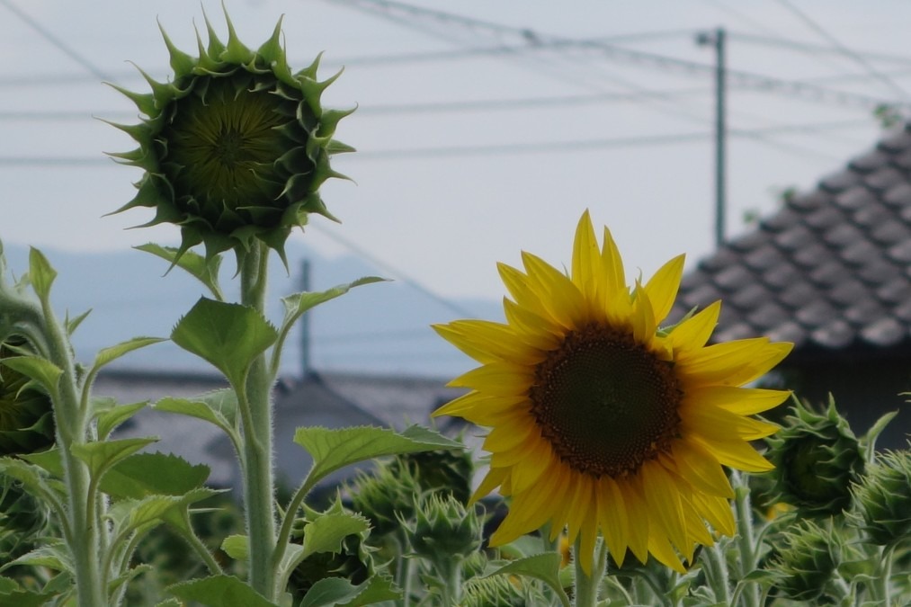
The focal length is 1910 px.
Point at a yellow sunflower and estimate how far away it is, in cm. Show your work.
Pixel: (611, 406)
Endpoints: (499, 266), (731, 531)
Apparent size = sqrt((731 - 499)**2 + (531 - 266)**2) = 352 px
True size ~ 22.3 cm
Distance from the camera = focal length * true size / apparent size = 1910 * 22.3 / 352 = 121.0 cm
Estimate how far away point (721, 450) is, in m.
1.195
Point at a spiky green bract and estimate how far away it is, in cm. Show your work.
Pixel: (233, 145)
Endpoints: (206, 256), (279, 21)
Apparent size = sqrt((279 - 206)**2 + (256 - 21)**2) = 246 px
True size ~ 13.4 cm
Distance from the camera = focal length * true size / apparent size = 1910 * 13.4 / 246 = 104.0 cm
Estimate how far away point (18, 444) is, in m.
1.166
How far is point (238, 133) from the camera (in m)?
1.042
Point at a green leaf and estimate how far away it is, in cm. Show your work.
Pixel: (137, 474)
Endpoints: (22, 456), (204, 479)
Apparent size = sqrt((204 - 22)**2 + (479 - 456)**2) = 183 px
True size ~ 10.6 cm
Distance from the camera = focal length * true size / apparent size = 1910 * 10.6 / 183 = 110.6 cm
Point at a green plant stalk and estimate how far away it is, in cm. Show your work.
Pixel: (260, 440)
Endpoints: (254, 248), (263, 595)
Apparent size = sqrt((263 - 254)**2 + (595 - 248)**2) = 347 px
True size ~ 19.0 cm
Distance from the camera = focal length * true size / apparent size = 1910 * 19.0 / 347 = 104.6 cm
